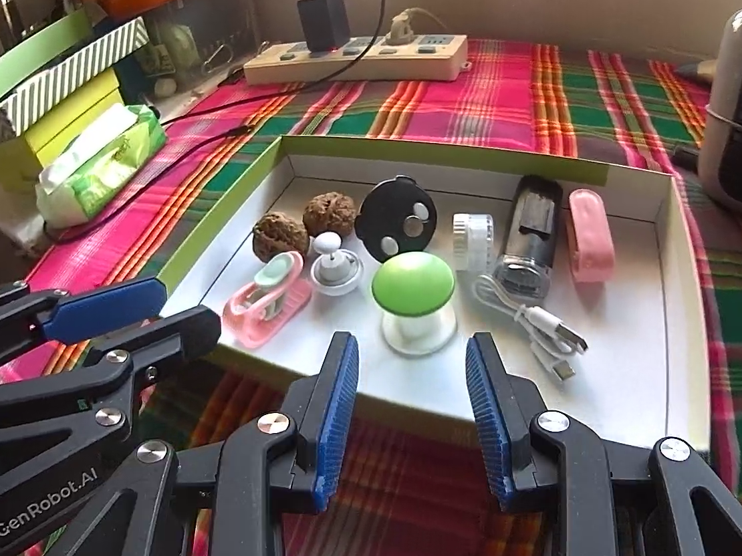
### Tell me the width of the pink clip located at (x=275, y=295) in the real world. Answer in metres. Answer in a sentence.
A gripper closing on the pink clip located at (x=275, y=295) needs an opening of about 0.026 m.

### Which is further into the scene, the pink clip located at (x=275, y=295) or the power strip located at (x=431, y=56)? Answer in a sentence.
Of the pink clip located at (x=275, y=295) and the power strip located at (x=431, y=56), the one sitting further away is the power strip.

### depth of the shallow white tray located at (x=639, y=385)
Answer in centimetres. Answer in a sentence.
The estimated depth of the shallow white tray located at (x=639, y=385) from the camera is 14.5 cm.

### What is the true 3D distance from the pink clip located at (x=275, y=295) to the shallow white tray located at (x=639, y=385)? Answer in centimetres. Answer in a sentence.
Going straight from the pink clip located at (x=275, y=295) to the shallow white tray located at (x=639, y=385) covers 16.4 cm.

